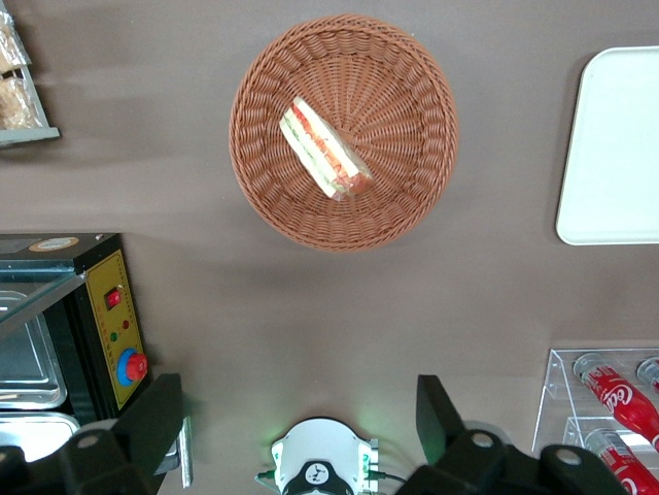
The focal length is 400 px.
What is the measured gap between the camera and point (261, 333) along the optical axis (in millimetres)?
678

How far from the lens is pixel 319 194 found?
57.8cm

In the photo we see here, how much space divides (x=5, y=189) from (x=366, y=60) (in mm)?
567

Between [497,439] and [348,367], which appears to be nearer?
[497,439]

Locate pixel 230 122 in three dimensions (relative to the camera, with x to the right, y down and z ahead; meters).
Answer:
(-0.130, -0.166, 0.505)

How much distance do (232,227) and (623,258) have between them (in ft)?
1.98

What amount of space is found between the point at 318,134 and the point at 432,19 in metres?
0.21

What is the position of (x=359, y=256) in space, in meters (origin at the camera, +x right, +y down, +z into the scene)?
(0.043, 0.005, 0.622)

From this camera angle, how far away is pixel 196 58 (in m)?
0.53

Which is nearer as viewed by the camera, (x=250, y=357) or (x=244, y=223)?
(x=244, y=223)

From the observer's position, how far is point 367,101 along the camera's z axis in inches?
20.76

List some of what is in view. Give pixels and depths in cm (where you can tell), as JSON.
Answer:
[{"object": "basket", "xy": [343, 132]}, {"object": "red button", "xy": [113, 298], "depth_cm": 59.5}]

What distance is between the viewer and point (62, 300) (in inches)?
20.10

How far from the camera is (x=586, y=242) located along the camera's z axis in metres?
0.60

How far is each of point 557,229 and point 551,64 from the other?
22.8 cm

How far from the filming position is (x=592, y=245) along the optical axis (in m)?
0.60

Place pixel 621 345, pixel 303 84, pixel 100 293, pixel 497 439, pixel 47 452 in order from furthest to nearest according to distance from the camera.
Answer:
pixel 621 345 > pixel 47 452 > pixel 100 293 > pixel 303 84 > pixel 497 439

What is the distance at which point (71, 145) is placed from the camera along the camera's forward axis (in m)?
0.58
